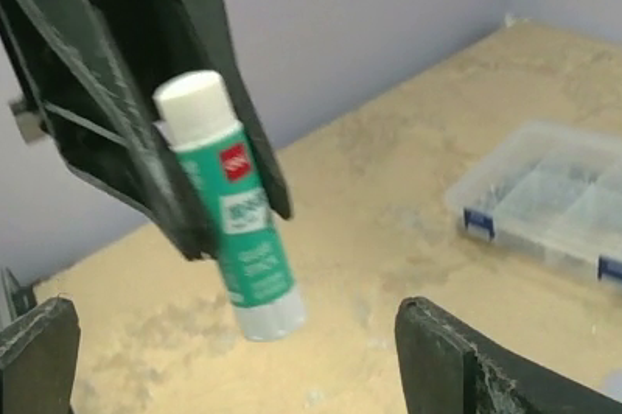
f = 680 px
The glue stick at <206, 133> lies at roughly 17 cm from the camera.
